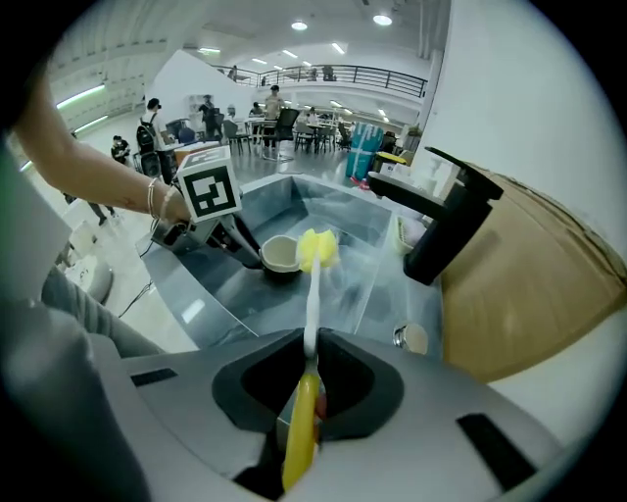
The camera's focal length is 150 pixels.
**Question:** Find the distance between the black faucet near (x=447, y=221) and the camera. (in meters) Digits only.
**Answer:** 0.14

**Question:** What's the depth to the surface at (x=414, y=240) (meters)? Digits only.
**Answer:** 0.24

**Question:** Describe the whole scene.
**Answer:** A gripper holds a brush over a grey sink, while another gripper with a black-and-white marker cube holds a pale cup or bowl. A black faucet and a sheet of brown cardboard are on the right. Behind the sink is a large bright room with tables, chairs and people, and a railed upper level.

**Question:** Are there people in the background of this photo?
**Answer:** Yes, there are several.

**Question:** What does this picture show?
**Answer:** It shows a wide-angle view of two grippers at a sink, one holding a brush and the other holding a small pale container, in a large indoor space.

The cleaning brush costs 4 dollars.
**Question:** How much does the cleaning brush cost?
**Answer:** The cleaning brush costs 4 dollars.

